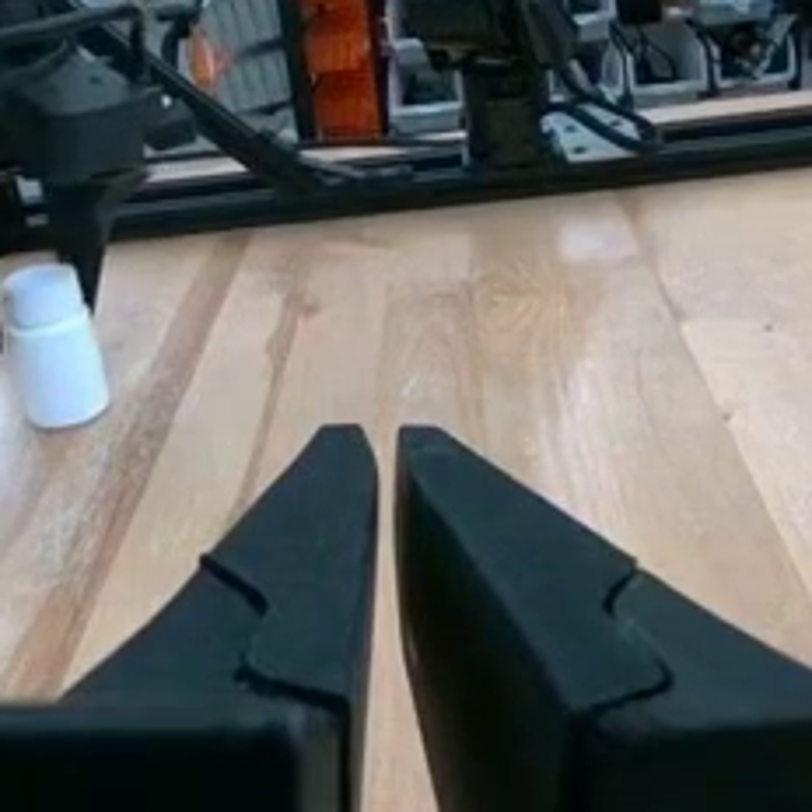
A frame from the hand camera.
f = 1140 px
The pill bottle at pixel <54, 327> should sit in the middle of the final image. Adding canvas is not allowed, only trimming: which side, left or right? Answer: right
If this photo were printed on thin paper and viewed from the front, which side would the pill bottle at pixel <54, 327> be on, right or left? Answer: left
